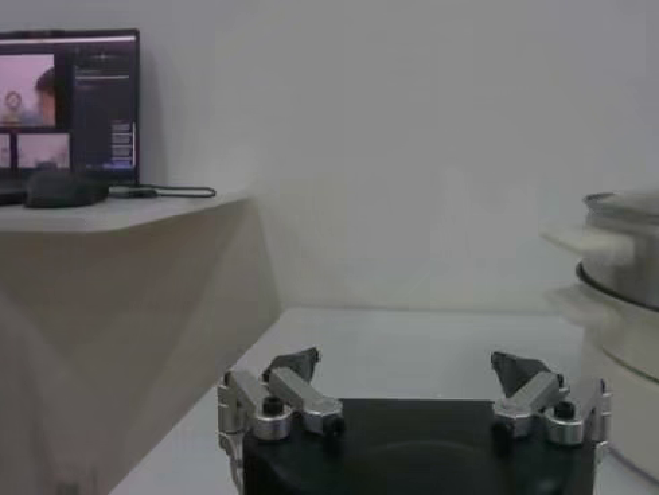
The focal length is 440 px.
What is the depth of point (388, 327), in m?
0.680
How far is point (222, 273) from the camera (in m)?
0.798
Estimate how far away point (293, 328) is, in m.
0.683
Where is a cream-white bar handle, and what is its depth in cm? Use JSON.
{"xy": [607, 248], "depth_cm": 35.6}
